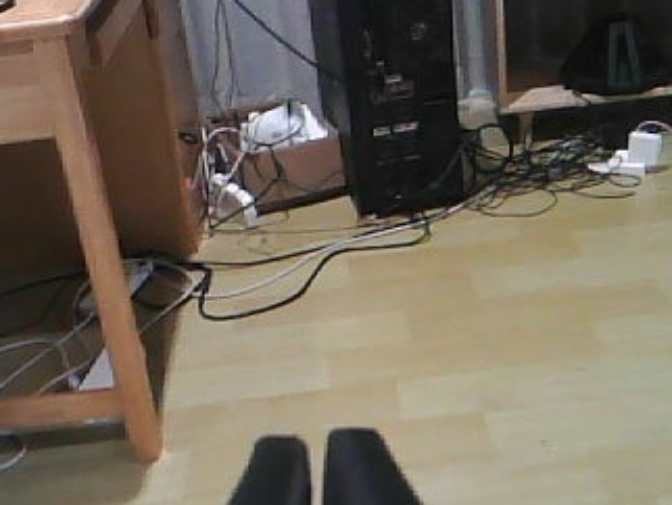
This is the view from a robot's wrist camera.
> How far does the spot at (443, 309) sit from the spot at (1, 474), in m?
About 0.822m, straight-line.
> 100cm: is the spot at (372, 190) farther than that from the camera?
yes
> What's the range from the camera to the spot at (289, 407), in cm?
Around 167.7cm.
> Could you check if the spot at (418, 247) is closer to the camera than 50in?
no
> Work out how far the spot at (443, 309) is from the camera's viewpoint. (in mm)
It's roughly 1921mm from the lens.
